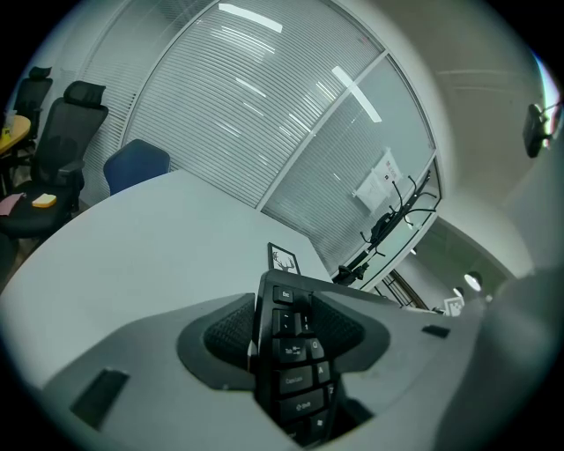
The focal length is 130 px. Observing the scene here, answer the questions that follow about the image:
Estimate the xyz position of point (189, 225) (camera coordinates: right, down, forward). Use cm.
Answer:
(-30.2, 0.3, 37.7)

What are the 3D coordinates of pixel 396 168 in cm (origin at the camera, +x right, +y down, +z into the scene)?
(95.1, -47.1, 86.9)

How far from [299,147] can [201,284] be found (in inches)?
31.38

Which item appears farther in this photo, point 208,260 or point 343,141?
point 343,141

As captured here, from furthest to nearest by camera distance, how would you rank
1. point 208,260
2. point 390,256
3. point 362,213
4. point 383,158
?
1. point 390,256
2. point 362,213
3. point 383,158
4. point 208,260

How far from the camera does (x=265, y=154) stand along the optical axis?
71.5cm

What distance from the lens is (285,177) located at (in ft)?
2.666

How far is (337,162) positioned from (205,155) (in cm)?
83.2

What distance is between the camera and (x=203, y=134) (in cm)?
58.7

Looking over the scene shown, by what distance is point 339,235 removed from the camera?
112.2 cm

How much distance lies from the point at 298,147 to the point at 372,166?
60.4cm

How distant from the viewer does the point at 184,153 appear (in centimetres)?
61.2

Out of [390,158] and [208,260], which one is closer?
[208,260]

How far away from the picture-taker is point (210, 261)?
328 millimetres

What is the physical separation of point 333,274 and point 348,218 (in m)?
0.681

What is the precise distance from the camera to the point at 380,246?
1400mm

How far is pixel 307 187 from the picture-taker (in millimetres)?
867
